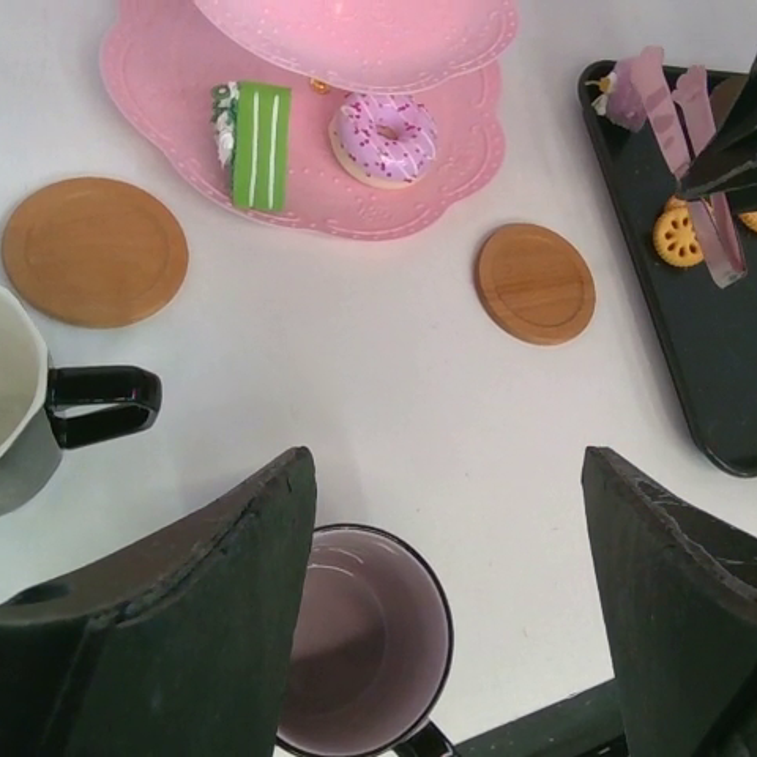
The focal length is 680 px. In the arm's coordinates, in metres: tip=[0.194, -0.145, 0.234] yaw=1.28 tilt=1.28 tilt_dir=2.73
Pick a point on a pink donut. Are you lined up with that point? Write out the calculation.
Pink donut: pixel (380, 133)
Spot straight below the gripper: (295, 570)
Gap right in the image ≈ 0.029 m
Gap up in the image ≈ 0.270 m
Image right, in the arm's axes = (cos(yaw), sin(yaw)) = (cos(1.28), sin(1.28)) = (0.287, 0.958)
Image up, in the arm's axes = (-sin(yaw), cos(yaw)) = (-0.958, 0.287)
Move = gap right · image right + gap up · image up = 0.029 · (0.287, 0.958) + 0.270 · (-0.958, 0.287) = (-0.250, 0.105) m
Target = tip + move = (0.194, -0.145) + (-0.250, 0.105) = (-0.056, -0.040) m
Length of the move = √((-0.250)² + 0.105²) = 0.271 m
Lined up (within 0.02 m)? 0.271 ≥ 0.02, so no
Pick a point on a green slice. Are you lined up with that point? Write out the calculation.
Green slice: pixel (259, 125)
Spot straight below the gripper: (295, 570)
Gap right in the image ≈ -0.046 m
Gap up in the image ≈ 0.237 m
Image right, in the arm's axes = (cos(yaw), sin(yaw)) = (cos(1.28), sin(1.28)) = (0.287, 0.958)
Image up, in the arm's axes = (-sin(yaw), cos(yaw)) = (-0.958, 0.287)
Move = gap right · image right + gap up · image up = -0.046 · (0.287, 0.958) + 0.237 · (-0.958, 0.287) = (-0.240, 0.024) m
Target = tip + move = (0.194, -0.145) + (-0.240, 0.024) = (-0.046, -0.121) m
Length of the move = √((-0.240)² + 0.024²) = 0.241 m
Lined up (within 0.02 m)? 0.241 ≥ 0.02, so no
